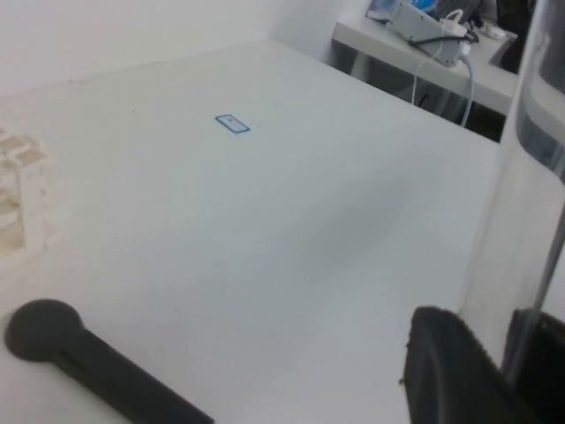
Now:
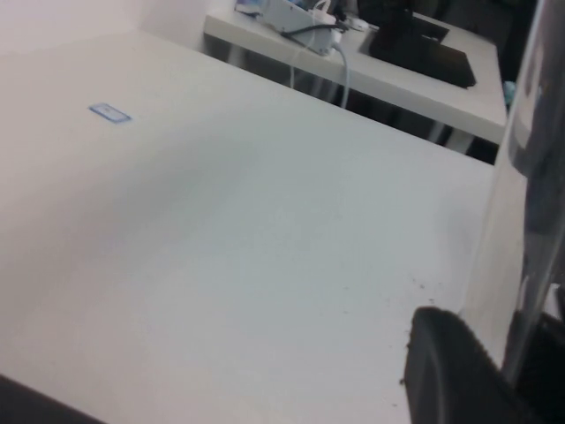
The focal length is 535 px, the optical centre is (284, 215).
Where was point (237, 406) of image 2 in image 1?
out of view
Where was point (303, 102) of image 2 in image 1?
[419, 116]
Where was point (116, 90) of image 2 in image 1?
[242, 101]
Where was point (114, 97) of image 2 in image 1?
[238, 108]
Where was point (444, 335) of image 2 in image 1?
on the gripper
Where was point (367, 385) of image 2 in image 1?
out of view
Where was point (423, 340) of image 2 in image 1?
on the gripper
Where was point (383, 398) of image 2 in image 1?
out of view
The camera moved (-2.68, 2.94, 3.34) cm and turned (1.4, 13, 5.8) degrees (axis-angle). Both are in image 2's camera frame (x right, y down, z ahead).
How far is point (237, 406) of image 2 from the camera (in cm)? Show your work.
Match in image 1: out of view, so can't triangulate
Depth by eye ≈ 28.7 cm
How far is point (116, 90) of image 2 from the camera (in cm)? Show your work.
Match in image 1: (242, 101)
Lens distortion: small
With the camera's turn undone = (242, 101) rotated by (-1.4, -13, -5.8) degrees = (105, 121)
Parallax in y = 121 − 90 = 31 px
Pixels from centre = 121 − 215 = -94 px
Depth = (focal length × move down − pixels from centre × move ahead) / parallax = (535 × 2.94 − (-94) × 3.34) / 31 = (1572.9 − (-313.96)) / 31 = 1886.86 / 31 = 60.9 cm
